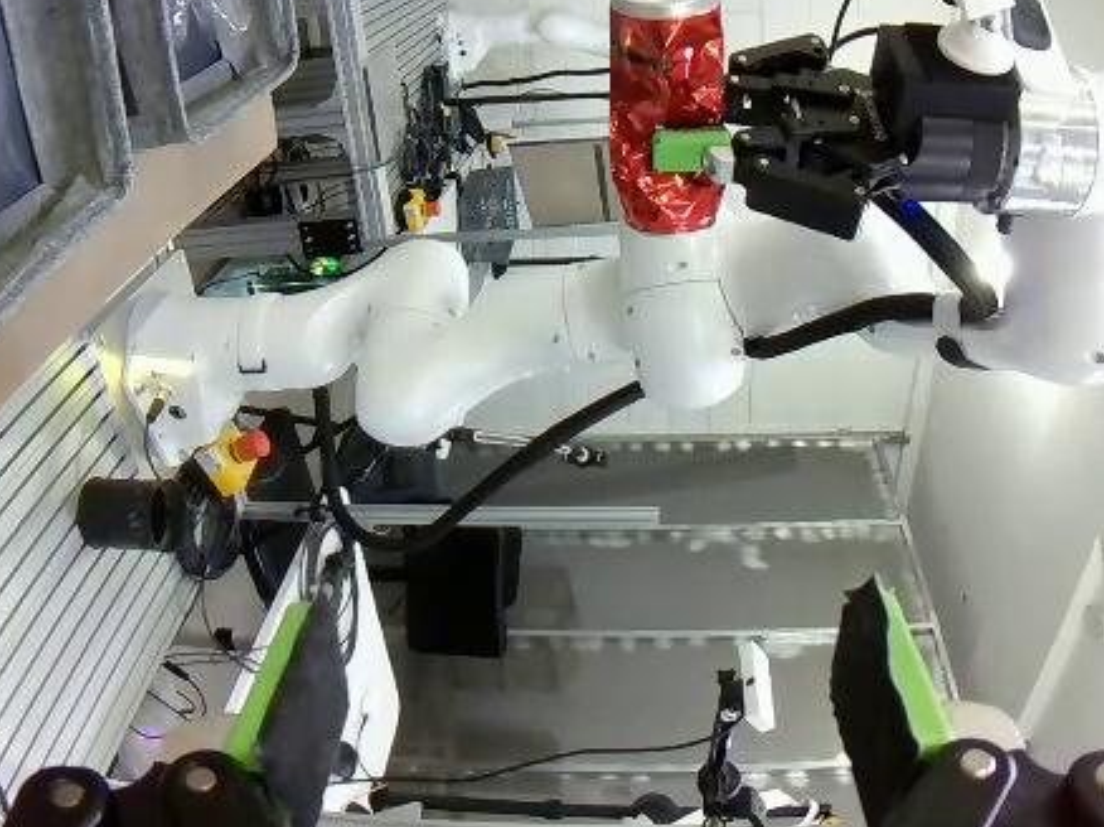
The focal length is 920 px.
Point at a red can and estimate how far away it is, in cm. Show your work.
Location: (666, 71)
Edge pixels: (611, 105), (722, 105)
Span in pixels = 722 - 611 = 111 px
Real span: about 5.4 cm
Distance from the camera = focal length * real span / span in pixels = 920 * 5.4 / 111 = 44.8 cm
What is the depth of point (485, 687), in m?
3.370
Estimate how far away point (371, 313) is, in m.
0.977
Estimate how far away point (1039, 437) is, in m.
2.619
